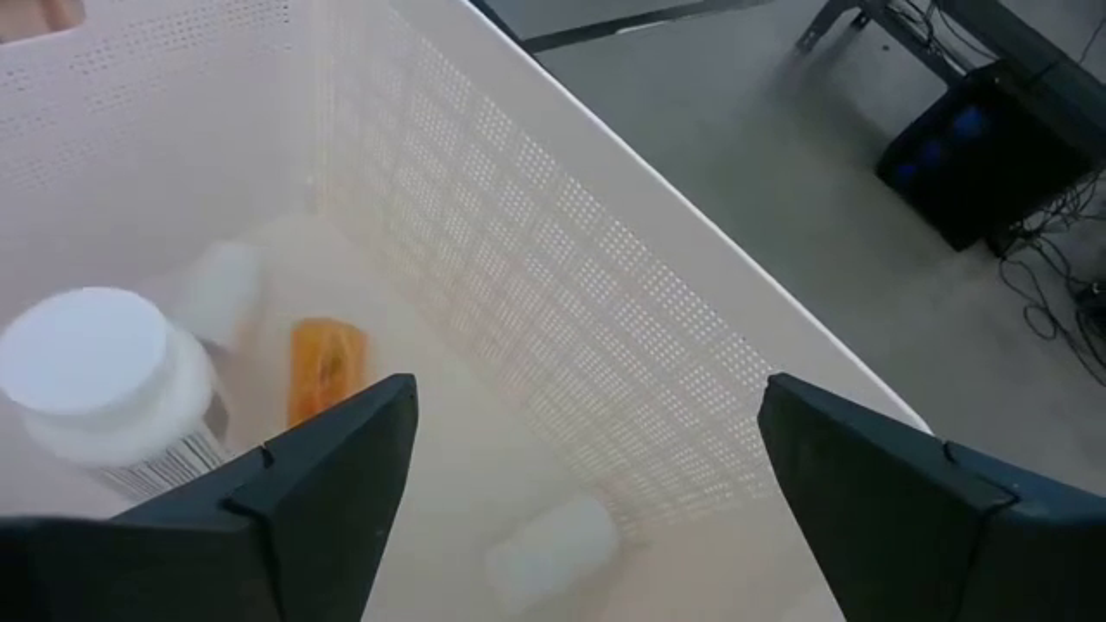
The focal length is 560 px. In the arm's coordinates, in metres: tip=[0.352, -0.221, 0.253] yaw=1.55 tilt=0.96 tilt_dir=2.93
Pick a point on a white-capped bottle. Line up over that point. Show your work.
White-capped bottle: pixel (102, 379)
Where the gripper would land: (454, 577)
Offset right in the picture ≈ -0.140 m
Offset up in the picture ≈ 0.039 m
Picture right, in the arm's axes = (cos(yaw), sin(yaw)) = (cos(1.55), sin(1.55)) = (0.021, 1.000)
Picture up, in the arm's axes = (-sin(yaw), cos(yaw)) = (-1.000, 0.021)
Move = offset right * picture right + offset up * picture up = -0.140 * (0.021, 1.000) + 0.039 * (-1.000, 0.021) = (-0.042, -0.139) m
Goal = tip + move = (0.352, -0.221) + (-0.042, -0.139) = (0.310, -0.360) m
Distance to move = sqrt((-0.042)^2 + (-0.139)^2) = 0.145 m
Already lined up (within 0.02 m)? 0.145 >= 0.02, so no
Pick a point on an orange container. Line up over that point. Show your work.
Orange container: pixel (324, 367)
Where the gripper would land: (454, 577)
Offset right in the picture ≈ -0.087 m
Offset up in the picture ≈ 0.103 m
Picture right, in the arm's axes = (cos(yaw), sin(yaw)) = (cos(1.55), sin(1.55)) = (0.021, 1.000)
Picture up, in the arm's axes = (-sin(yaw), cos(yaw)) = (-1.000, 0.021)
Move = offset right * picture right + offset up * picture up = -0.087 * (0.021, 1.000) + 0.103 * (-1.000, 0.021) = (-0.105, -0.085) m
Goal = tip + move = (0.352, -0.221) + (-0.105, -0.085) = (0.247, -0.306) m
Distance to move = sqrt((-0.105)^2 + (-0.085)^2) = 0.135 m
Already lined up (within 0.02 m)? 0.135 >= 0.02, so no
